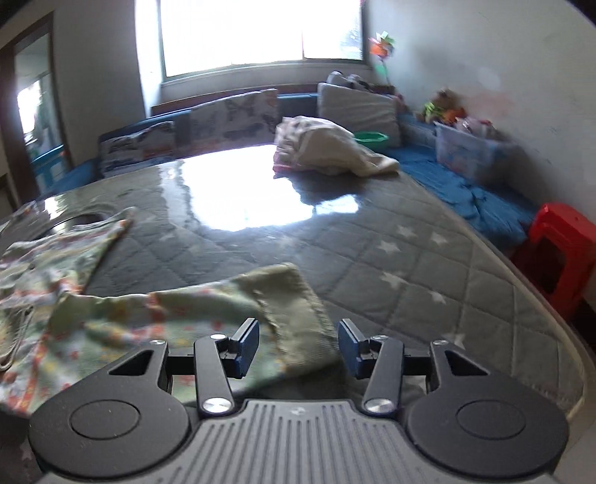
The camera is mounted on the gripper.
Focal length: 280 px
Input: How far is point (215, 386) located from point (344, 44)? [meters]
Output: 3.11 m
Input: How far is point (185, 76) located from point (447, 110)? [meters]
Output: 2.26 m
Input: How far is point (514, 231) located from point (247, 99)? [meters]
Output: 1.68 m
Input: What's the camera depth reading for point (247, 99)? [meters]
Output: 1.58 m
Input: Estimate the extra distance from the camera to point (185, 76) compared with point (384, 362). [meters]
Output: 1.95 m
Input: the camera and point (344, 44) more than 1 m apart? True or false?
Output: true
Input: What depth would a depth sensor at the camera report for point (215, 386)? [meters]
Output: 0.06 m
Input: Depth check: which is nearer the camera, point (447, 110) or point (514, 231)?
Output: point (514, 231)
